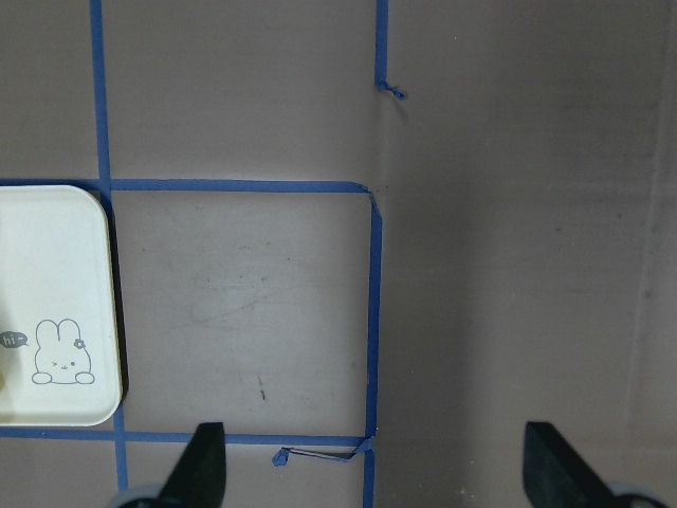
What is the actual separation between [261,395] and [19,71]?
1.170ft

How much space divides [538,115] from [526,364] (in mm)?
223

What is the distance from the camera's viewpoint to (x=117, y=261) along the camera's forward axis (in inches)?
17.53

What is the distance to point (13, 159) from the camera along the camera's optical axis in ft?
1.42

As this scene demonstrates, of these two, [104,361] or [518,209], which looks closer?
[518,209]

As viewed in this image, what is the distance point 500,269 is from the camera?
0.44 metres

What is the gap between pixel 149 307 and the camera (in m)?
0.45

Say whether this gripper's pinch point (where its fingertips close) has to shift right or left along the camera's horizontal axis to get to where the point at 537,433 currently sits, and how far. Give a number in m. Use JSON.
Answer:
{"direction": "right", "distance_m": 0.042}

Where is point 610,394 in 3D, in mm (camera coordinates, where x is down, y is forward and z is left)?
(129, 456, -251)

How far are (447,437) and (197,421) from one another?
9.42 inches

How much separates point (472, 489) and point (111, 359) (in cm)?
36.5

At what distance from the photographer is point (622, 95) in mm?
414

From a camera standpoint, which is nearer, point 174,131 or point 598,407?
point 174,131

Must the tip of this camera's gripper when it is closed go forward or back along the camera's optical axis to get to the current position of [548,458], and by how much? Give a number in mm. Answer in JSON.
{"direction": "back", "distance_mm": 32}

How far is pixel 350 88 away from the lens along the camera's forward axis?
417mm

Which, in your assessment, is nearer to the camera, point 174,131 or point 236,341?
point 174,131

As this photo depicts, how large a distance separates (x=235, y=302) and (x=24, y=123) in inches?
9.47

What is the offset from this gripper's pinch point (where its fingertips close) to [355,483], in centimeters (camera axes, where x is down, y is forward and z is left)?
(16.2, 31.5, -0.2)

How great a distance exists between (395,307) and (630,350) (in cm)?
22.1

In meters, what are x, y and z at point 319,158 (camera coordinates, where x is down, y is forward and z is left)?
(-0.085, 0.427, 0.018)

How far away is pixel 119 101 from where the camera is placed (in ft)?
1.39

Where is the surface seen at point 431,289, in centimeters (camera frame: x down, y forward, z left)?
(3.0, 44.4, -8.1)

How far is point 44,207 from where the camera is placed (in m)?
0.44

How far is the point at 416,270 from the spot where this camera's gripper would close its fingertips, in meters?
0.29

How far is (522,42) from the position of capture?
1.342 feet
